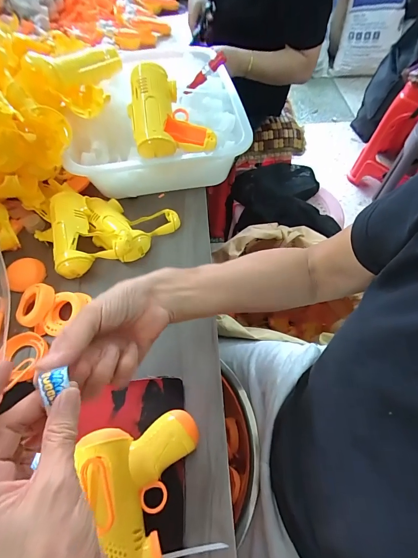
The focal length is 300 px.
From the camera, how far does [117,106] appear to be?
18.43 inches

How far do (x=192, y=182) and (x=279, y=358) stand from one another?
1.093 feet

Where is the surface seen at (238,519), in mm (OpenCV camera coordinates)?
(42, 342, 426)

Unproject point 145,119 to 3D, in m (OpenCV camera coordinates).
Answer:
(-0.090, -0.226, 0.427)

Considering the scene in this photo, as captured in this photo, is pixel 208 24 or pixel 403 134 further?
pixel 403 134

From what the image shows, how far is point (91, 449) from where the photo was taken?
266 millimetres

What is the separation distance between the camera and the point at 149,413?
1.101ft

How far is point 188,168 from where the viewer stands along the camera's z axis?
1.522 ft

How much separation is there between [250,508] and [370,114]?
1807 mm

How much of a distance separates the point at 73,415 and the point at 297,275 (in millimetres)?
259

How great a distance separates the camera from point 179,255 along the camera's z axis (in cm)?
48.6

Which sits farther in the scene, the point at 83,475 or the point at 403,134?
the point at 403,134

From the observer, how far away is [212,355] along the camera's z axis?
0.366 meters

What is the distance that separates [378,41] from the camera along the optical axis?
1831 millimetres

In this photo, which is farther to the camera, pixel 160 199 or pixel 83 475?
pixel 160 199

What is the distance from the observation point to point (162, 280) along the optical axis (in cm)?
29.2

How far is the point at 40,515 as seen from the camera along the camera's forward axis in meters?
0.156

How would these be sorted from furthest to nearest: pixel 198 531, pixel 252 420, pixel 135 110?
1. pixel 252 420
2. pixel 135 110
3. pixel 198 531

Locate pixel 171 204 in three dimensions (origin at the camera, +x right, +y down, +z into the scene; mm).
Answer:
(-65, -127, 514)

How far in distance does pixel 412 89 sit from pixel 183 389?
1.469m

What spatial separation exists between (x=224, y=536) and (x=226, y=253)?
0.471m

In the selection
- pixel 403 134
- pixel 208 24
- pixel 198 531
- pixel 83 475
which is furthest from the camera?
pixel 403 134

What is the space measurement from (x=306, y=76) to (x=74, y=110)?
63.6 cm
